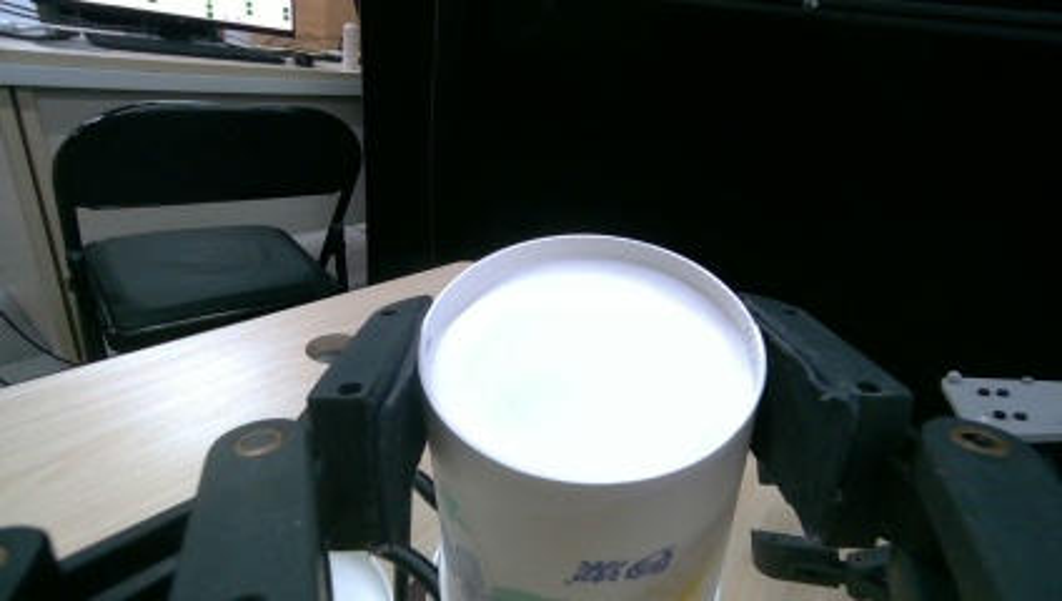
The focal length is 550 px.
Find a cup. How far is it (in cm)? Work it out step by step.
Position in the image: (589, 414)
Opposite edges: (427, 418), (755, 418)
Span in the image = 755 - 427 = 328 px
Physical span ≈ 4.7 cm
Distance from the camera = focal length * physical span / span in the image = 550 * 4.7 / 328 = 7.9 cm
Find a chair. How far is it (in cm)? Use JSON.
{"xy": [189, 251], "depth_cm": 108.8}
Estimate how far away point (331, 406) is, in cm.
6.9
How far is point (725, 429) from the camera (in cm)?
7.7
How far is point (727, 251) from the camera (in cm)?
107.8
